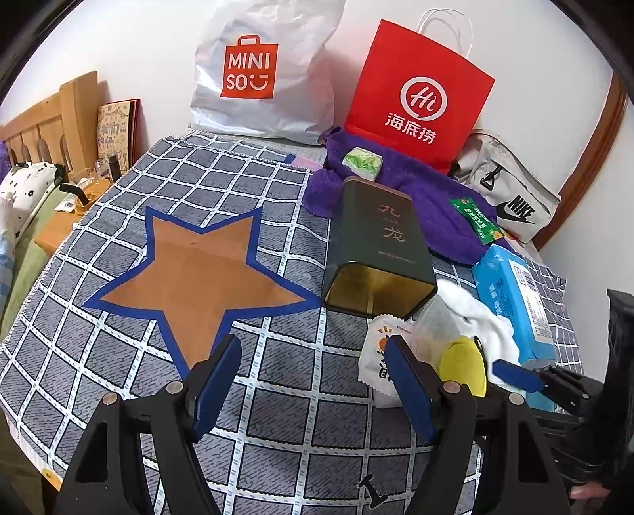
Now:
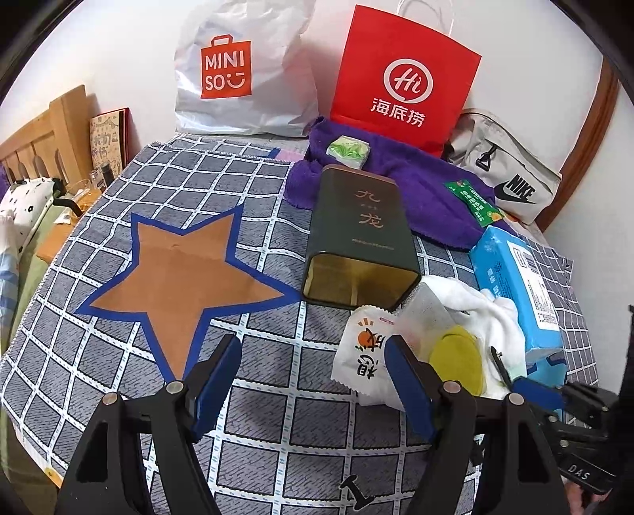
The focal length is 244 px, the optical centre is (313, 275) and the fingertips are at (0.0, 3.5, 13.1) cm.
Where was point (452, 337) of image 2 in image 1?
[458, 346]
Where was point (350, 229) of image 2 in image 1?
[375, 241]
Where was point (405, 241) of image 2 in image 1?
[424, 256]
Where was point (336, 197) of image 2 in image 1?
[359, 208]
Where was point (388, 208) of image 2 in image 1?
[408, 223]
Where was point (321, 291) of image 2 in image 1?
[340, 299]
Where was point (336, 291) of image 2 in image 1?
[354, 299]
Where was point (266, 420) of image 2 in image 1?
[289, 422]
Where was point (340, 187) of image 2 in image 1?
[363, 200]
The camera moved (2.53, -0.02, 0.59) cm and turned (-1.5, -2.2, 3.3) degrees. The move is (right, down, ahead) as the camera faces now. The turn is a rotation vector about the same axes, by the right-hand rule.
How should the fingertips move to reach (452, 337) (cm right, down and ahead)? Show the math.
Match in image 1: (458, 346)
Lens distortion: too large to triangulate
Depth ≈ 14.4 cm
Right of the camera ≈ 9.5 cm
Down from the camera ≈ 4.3 cm
Offset = (right, down, depth) − fingertips = (9.5, 4.3, 14.4) − (0.0, 3.5, 13.1) = (9.5, 0.8, 1.3) cm
Between the fingers? no
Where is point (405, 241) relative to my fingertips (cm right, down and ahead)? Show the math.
Match in image 1: (424, 256)
Lens distortion: too large to triangulate
Depth ≈ 16.9 cm
Right of the camera ≈ 6.8 cm
Down from the camera ≈ -2.5 cm
Offset = (right, down, depth) − fingertips = (6.8, -2.5, 16.9) − (0.0, 3.5, 13.1) = (6.8, -6.0, 3.8) cm
Between the fingers? no
